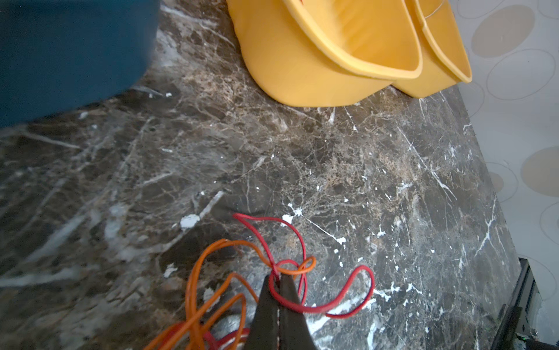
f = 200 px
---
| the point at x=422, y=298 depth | 20.6 centimetres |
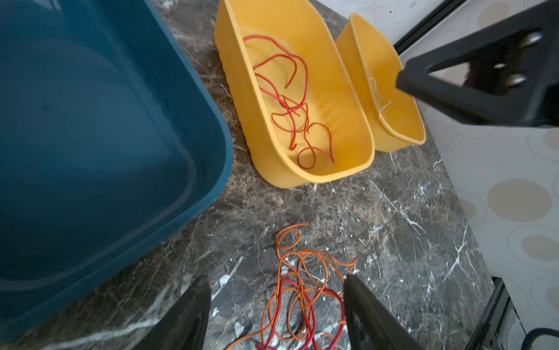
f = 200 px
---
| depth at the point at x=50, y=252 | 12.3 centimetres |
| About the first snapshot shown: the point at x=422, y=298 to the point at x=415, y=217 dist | 7.9 centimetres |
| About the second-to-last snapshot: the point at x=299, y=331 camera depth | 6.2 centimetres |
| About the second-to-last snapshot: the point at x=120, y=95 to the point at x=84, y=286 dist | 8.4 centimetres |
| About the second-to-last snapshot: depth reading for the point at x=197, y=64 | 12.9 centimetres |
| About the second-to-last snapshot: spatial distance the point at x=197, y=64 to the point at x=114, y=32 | 7.3 centimetres |
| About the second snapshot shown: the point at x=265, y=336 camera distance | 17.7 centimetres |
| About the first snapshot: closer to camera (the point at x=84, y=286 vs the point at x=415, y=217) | the point at x=84, y=286 |
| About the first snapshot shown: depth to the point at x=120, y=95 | 10.2 centimetres |
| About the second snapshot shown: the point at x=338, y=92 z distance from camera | 27.9 centimetres |
